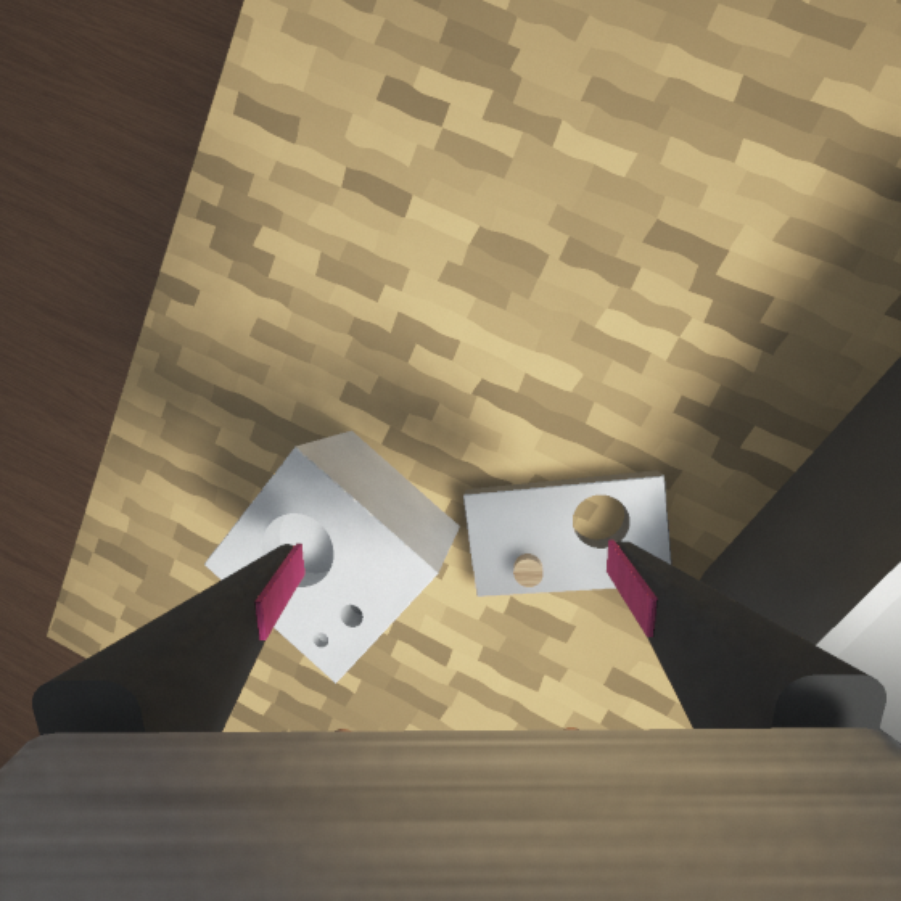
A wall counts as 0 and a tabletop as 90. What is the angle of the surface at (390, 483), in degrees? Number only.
0

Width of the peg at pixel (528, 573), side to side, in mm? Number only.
12

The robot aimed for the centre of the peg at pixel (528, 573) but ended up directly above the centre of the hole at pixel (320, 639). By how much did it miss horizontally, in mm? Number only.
79

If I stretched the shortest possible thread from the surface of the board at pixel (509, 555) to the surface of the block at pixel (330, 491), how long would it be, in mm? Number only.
5

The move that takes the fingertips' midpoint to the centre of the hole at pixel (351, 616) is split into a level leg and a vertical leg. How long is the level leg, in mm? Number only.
51

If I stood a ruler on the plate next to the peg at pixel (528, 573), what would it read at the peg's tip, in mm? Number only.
7

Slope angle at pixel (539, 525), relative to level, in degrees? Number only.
0

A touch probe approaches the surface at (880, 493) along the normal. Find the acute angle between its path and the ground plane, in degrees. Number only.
0

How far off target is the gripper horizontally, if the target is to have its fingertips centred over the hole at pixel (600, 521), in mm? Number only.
54

